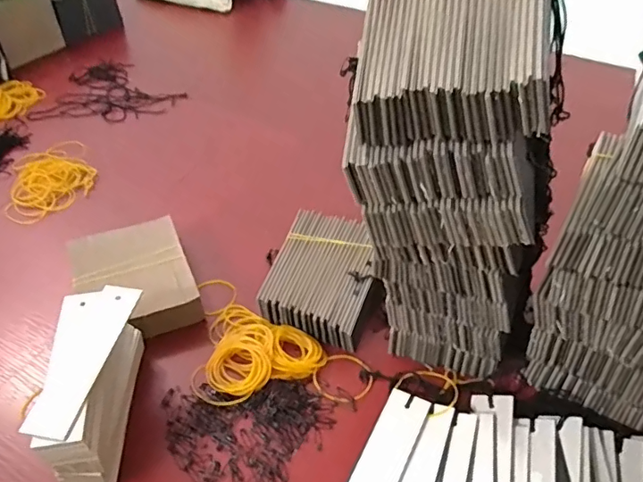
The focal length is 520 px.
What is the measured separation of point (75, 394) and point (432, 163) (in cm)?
26.2

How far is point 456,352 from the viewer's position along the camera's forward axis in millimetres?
422

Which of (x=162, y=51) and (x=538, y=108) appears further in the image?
(x=162, y=51)

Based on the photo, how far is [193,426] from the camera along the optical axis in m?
0.40

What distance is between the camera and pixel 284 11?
1116 mm

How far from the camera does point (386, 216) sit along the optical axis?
0.32 meters

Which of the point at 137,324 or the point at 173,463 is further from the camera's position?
the point at 137,324

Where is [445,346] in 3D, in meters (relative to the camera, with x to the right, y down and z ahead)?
(0.101, 0.089, 0.427)

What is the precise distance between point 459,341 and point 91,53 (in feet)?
2.65

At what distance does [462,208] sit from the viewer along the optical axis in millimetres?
297

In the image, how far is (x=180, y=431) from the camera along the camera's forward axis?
39.2 cm

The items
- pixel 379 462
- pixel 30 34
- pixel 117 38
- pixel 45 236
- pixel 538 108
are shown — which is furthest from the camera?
pixel 117 38

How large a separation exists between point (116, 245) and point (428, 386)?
316mm

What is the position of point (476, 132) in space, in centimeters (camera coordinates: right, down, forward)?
(7.7, -5.3, 26.9)

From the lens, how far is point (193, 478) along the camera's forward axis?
0.36m

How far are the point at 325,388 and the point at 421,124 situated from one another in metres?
0.24

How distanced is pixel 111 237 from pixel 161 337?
11.9 cm

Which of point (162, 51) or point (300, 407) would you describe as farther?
point (162, 51)

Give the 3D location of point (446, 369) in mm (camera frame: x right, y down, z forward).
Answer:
(105, 110, 435)

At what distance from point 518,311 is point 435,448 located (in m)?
0.13

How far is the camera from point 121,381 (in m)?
0.38

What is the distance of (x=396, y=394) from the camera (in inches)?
16.29

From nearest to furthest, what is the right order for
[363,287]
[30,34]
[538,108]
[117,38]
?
[538,108] < [363,287] < [30,34] < [117,38]
